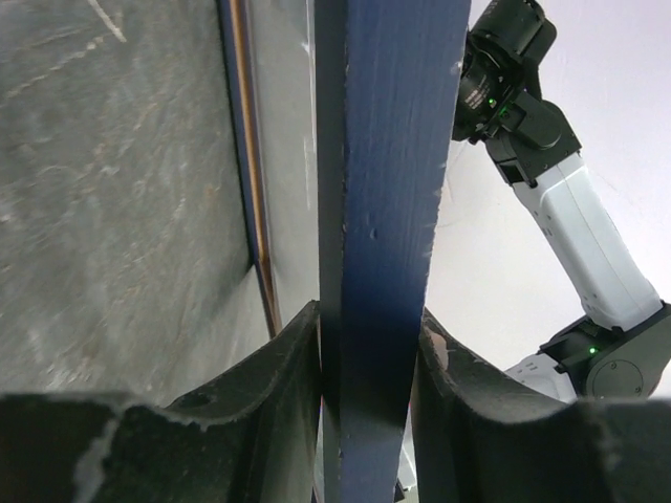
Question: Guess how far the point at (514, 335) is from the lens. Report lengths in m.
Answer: 0.744 meters.

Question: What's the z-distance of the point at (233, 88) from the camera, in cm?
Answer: About 38.7 centimeters from the camera.

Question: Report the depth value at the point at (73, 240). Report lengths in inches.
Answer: The camera is 6.4 inches from the point at (73, 240).

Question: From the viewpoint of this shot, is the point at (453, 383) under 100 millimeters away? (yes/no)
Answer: Yes

